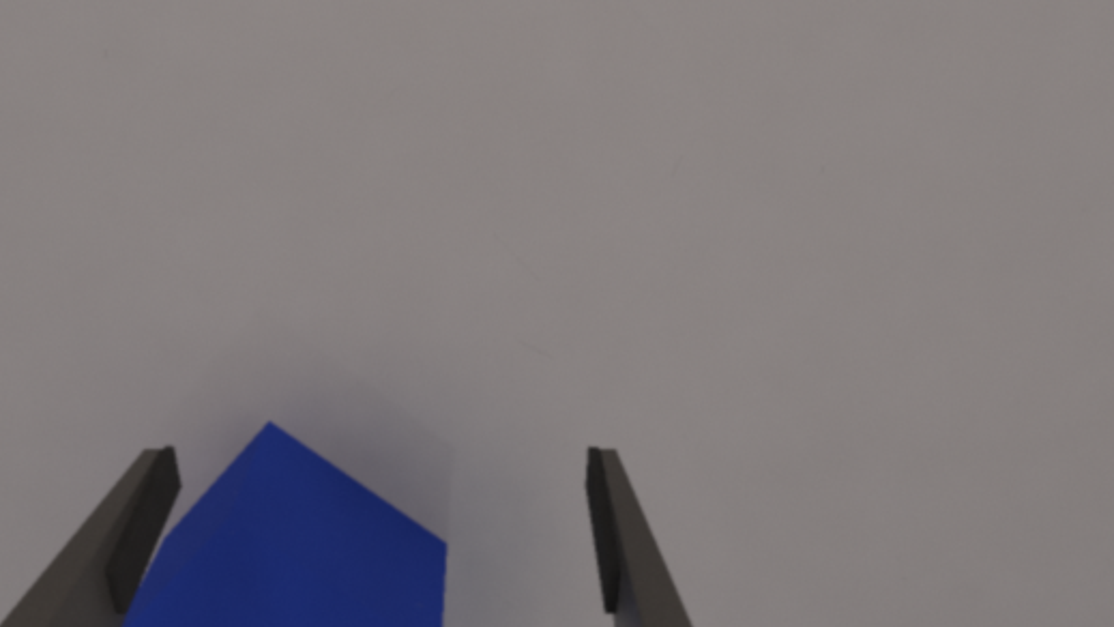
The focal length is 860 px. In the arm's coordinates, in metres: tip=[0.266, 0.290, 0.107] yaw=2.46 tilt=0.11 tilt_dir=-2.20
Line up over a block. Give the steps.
Block: at (288, 593)
Spot straight below the gripper: (421, 251)
Offset right in the image: about -0.034 m
Offset up in the image: about -0.080 m
Image right, in the arm's axes = (cos(yaw), sin(yaw)) = (cos(2.46), sin(2.46)) = (-0.777, 0.630)
Image up, in the arm's axes = (-sin(yaw), cos(yaw)) = (-0.630, -0.777)
Move = offset right * image right + offset up * image up = -0.034 * (-0.777, 0.630) + (-0.080) * (-0.630, -0.777) = (0.077, 0.041) m
New position = tip + move = (0.266, 0.290) + (0.077, 0.041) = (0.343, 0.331) m
Distance to move = sqrt(0.077^2 + 0.041^2) = 0.087 m
Lined up to begin with (within 0.02 m)? 0.087 >= 0.02, so no
